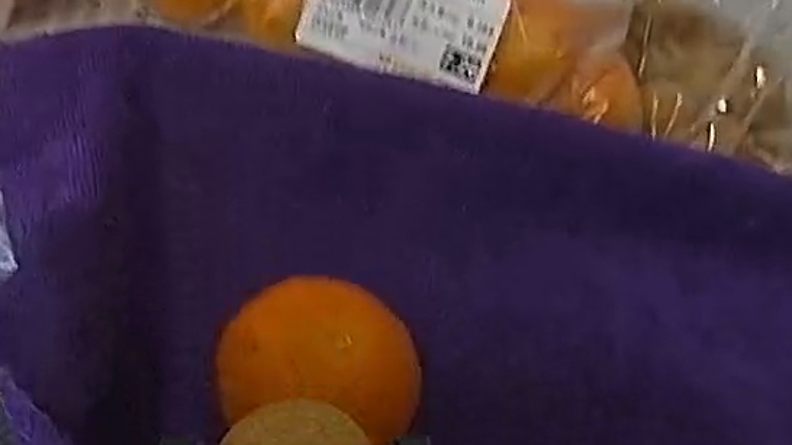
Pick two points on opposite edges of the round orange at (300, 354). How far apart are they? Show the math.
Real size ≈ 3.9 cm
Edge pixels: (216, 344), (420, 369)
Size in the image = √((420 − 216)² + (369 − 344)²) = 206 px
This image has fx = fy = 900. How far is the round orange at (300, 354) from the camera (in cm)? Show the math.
Depth = focal length × real size / size in the image = 900 × 3.9 / 206 = 17.0 cm
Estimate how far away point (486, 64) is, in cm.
25.6
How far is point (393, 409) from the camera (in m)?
0.162
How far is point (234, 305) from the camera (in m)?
0.191
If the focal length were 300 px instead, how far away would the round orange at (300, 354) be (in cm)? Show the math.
Depth = focal length × real size / size in the image = 300 × 3.9 / 206 = 5.7 cm
